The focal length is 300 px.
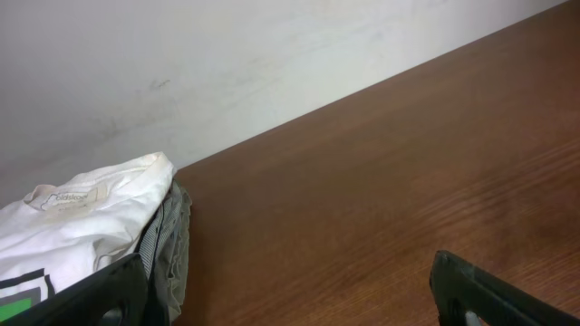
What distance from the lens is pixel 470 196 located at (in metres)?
0.316

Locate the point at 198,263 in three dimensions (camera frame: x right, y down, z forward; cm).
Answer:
(-11.6, 12.4, 36.3)

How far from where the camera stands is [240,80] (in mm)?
584

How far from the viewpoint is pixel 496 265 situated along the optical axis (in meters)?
0.247

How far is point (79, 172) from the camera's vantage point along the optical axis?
1.882ft

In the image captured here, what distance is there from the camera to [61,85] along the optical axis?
1.647ft

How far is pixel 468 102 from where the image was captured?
478 millimetres

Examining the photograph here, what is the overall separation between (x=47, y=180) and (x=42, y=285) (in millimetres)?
440

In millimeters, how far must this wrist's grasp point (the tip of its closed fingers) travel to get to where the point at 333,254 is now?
229

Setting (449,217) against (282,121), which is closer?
(449,217)

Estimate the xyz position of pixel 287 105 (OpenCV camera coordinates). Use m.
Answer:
(-0.008, -0.125, 0.634)

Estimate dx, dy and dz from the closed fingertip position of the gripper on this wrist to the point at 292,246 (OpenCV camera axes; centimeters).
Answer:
(0.2, 6.2, 24.3)

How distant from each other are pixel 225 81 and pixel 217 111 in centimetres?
6.4

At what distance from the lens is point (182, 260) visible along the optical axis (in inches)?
14.37

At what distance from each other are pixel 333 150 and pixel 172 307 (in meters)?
0.318

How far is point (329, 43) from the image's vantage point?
60.1 cm

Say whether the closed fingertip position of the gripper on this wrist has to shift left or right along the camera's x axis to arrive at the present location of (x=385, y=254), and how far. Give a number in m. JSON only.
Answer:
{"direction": "right", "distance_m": 0.094}

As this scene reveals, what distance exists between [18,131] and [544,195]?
0.773 metres

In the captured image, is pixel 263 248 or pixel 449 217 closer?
pixel 449 217

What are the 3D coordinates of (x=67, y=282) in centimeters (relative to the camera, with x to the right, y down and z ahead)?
(-17.4, 9.3, 22.6)

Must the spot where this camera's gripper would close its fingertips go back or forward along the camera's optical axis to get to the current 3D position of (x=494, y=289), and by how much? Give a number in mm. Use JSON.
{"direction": "back", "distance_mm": 27}

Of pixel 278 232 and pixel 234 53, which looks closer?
pixel 278 232

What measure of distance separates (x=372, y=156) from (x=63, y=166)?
22.54 inches

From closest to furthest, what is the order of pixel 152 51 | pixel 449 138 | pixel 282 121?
pixel 449 138 < pixel 152 51 < pixel 282 121

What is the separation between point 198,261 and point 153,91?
0.344 m

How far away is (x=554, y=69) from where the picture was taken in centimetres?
48.0

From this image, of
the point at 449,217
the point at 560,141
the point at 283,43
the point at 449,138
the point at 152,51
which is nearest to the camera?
the point at 449,217
